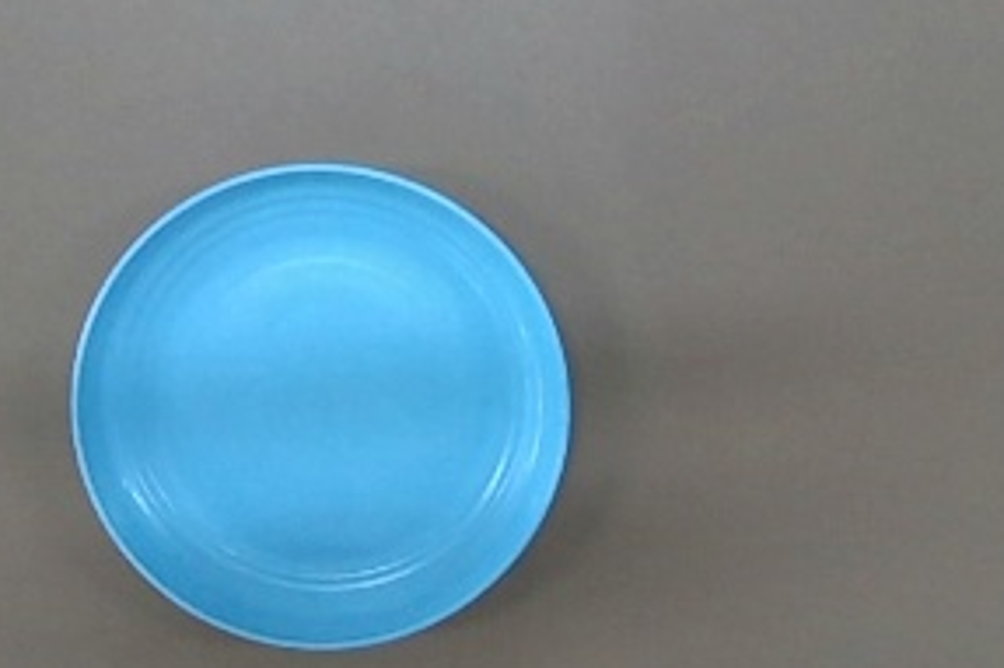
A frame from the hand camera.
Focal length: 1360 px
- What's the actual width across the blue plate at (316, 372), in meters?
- 0.19 m
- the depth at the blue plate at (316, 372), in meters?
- 0.55 m
